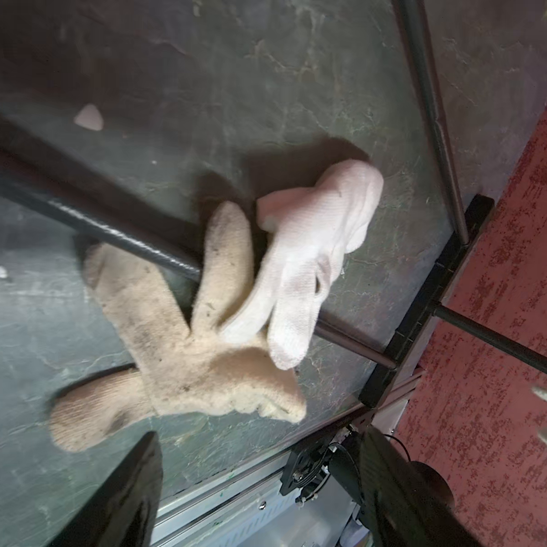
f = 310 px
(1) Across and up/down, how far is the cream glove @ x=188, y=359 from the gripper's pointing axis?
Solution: Left: 4.2 cm, down: 3.3 cm.
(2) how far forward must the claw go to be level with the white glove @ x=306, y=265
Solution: Approximately 10.2 cm.
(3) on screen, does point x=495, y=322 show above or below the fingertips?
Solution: Above.
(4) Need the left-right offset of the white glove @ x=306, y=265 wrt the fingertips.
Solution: Right: 2.6 cm.
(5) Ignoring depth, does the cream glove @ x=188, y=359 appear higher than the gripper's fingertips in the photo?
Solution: Yep.
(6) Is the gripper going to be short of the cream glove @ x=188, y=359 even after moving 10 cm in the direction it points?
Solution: Nope.
